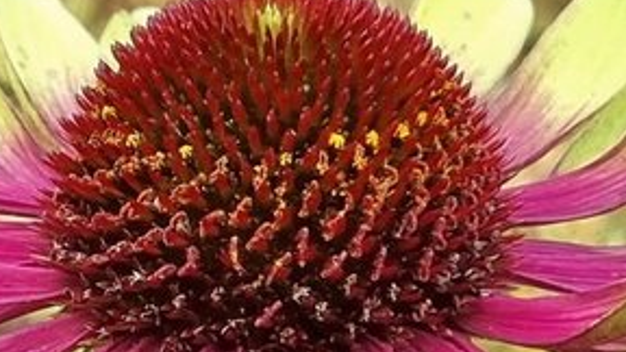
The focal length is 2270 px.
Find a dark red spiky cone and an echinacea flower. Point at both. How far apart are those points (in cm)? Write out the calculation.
Dark red spiky cone: at (279, 179), depth ~ 16.9 cm
Echinacea flower: at (259, 255), depth ~ 16.7 cm
Offset across the image ~ 0.6 cm
Depth offset = 16.9 - 16.7 = 0.2 cm
Straight-line distance = sqrt(offset across the image**2 + depth offset**2) = sqrt(0.6**2 + 0.2**2) = 0.6 cm
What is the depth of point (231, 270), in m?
0.17
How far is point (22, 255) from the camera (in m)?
0.19
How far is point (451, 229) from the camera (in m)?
0.17
